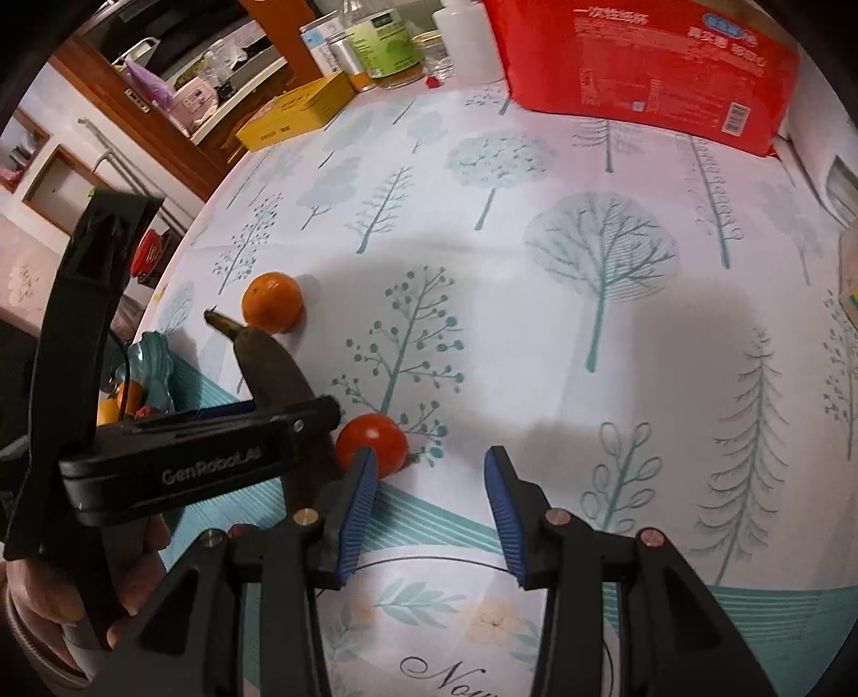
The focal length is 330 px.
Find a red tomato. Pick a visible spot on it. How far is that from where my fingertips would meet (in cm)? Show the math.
Where the fingertips would meet: at (433, 459), depth ≈ 12.9 cm
Red tomato: at (376, 431), depth ≈ 14.8 cm
Ahead = object depth − fingertip depth = 14.8 − 12.9 = 1.9 cm
Right of the fingertips ≈ -2.6 cm
Down from the fingertips ≈ -0.8 cm
Distance = √(ahead² + right² + down²) = √(1.9² + (-2.6)² + (-0.8)²) = 3.3 cm
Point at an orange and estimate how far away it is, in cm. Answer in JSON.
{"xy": [272, 301], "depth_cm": 19.4}
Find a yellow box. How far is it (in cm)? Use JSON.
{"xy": [308, 107], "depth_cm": 29.9}
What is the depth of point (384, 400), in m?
0.179
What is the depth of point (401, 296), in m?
0.197
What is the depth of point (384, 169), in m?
0.248
